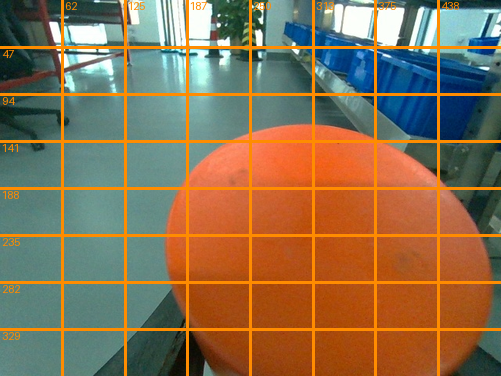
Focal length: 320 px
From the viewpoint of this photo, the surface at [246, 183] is 8 cm away.
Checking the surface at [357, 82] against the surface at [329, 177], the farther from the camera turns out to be the surface at [357, 82].
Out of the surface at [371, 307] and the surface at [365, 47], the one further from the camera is the surface at [365, 47].
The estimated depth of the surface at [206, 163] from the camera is 8 cm.
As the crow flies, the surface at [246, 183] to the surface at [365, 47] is 151 cm.
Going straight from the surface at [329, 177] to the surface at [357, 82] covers 140 cm.
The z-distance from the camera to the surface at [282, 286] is 7 cm.
